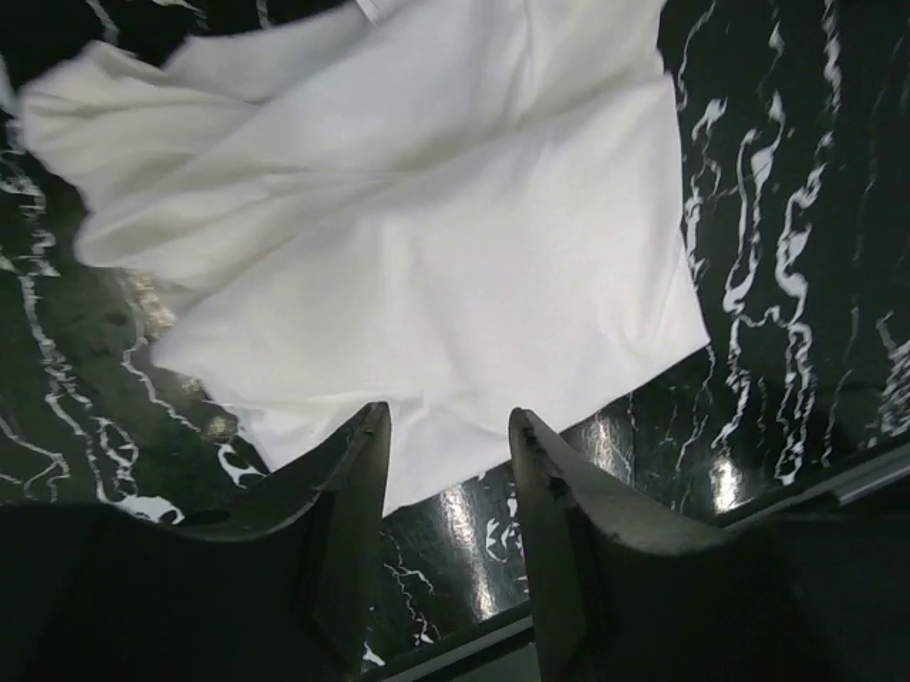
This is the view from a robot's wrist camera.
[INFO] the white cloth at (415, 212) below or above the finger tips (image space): Above.
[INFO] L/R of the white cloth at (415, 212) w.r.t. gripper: Left.
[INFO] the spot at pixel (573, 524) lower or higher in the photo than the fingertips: Lower.
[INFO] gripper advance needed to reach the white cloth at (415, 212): 9 centimetres.
